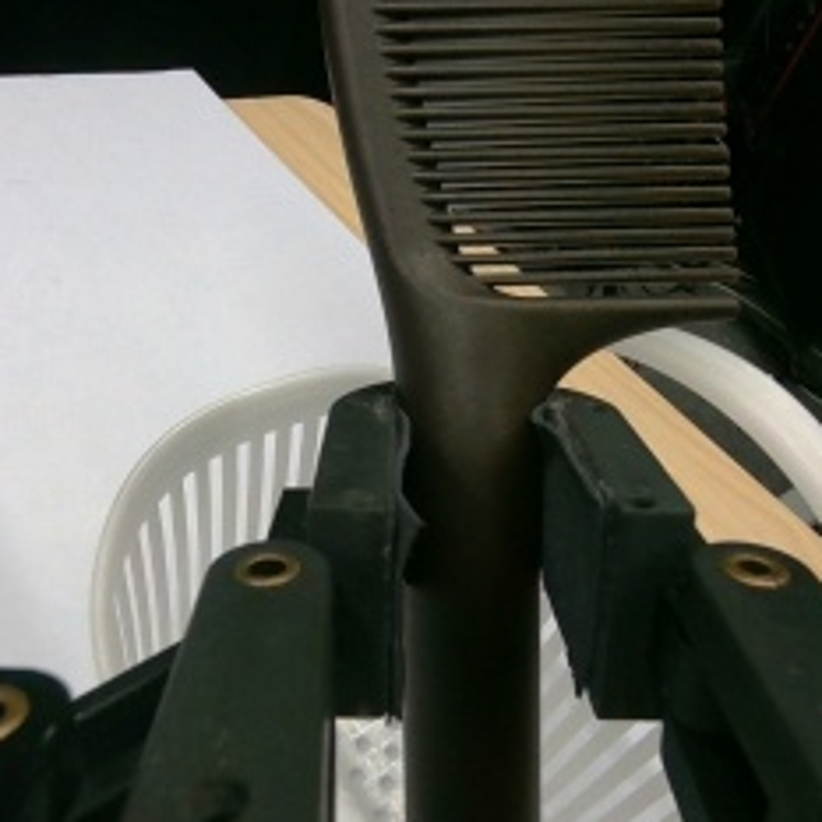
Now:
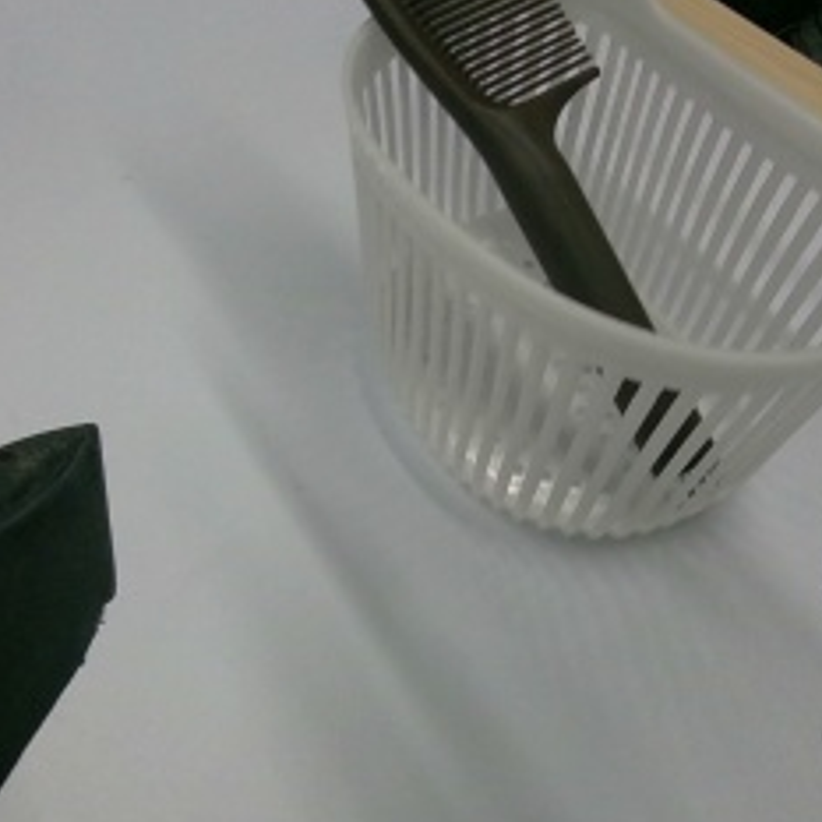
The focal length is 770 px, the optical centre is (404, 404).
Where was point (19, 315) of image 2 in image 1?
out of view
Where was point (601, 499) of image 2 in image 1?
out of view
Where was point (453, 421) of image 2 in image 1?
out of view
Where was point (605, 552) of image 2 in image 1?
out of view
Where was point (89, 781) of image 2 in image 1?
out of view
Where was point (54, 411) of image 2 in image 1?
out of view
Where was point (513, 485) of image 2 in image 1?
out of view
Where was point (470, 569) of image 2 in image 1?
out of view
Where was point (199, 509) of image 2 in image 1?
out of view
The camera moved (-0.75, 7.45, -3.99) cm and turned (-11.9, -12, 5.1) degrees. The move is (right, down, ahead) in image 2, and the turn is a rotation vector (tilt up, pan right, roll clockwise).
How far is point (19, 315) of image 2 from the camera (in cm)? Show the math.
Same point in image 1: out of view, so can't triangulate
Estimated depth: about 25.5 cm
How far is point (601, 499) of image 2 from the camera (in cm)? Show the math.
Same point in image 1: out of view, so can't triangulate
Estimated depth: about 19.4 cm
